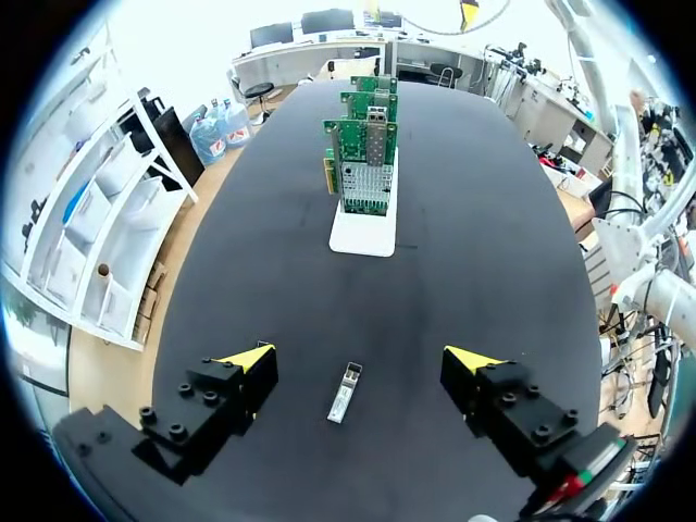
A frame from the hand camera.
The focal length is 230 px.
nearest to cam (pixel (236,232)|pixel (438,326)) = Pixel (438,326).
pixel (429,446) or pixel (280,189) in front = Pixel (429,446).
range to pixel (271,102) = 211.3 centimeters.
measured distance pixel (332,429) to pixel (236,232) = 28.4 centimeters.
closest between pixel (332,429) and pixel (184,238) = Pixel (332,429).
